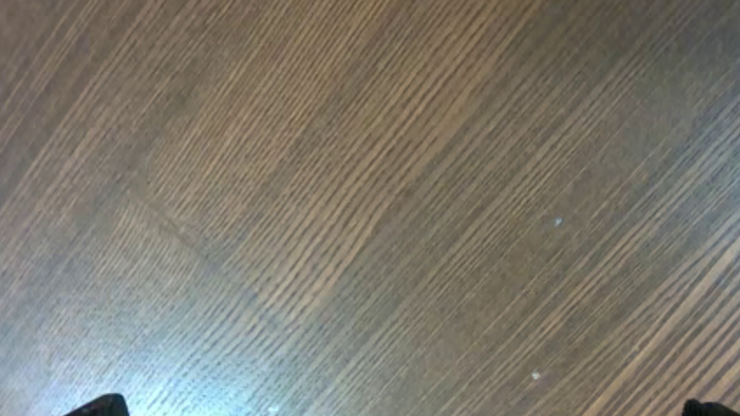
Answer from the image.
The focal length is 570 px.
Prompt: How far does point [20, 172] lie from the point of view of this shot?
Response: The camera is 0.279 m from point [20, 172].

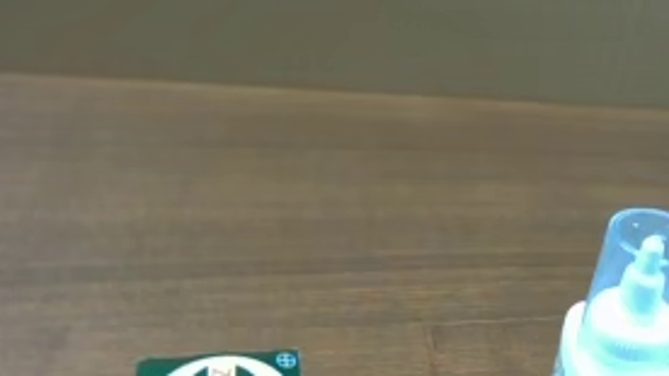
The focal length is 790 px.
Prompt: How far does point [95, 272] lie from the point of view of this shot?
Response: The camera is 0.417 m from point [95, 272].

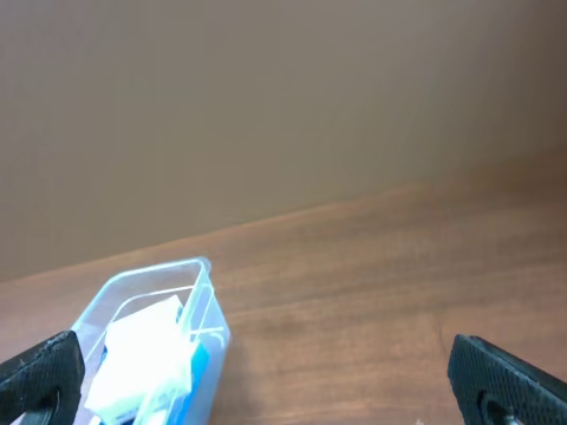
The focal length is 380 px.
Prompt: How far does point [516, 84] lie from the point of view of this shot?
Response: The camera is 0.514 m from point [516, 84].

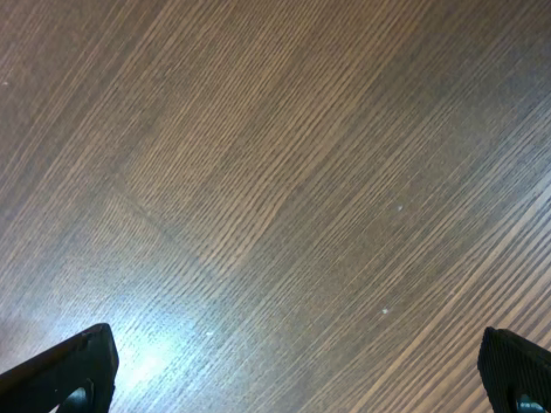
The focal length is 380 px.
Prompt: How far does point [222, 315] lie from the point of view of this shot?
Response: The camera is 0.262 m from point [222, 315].

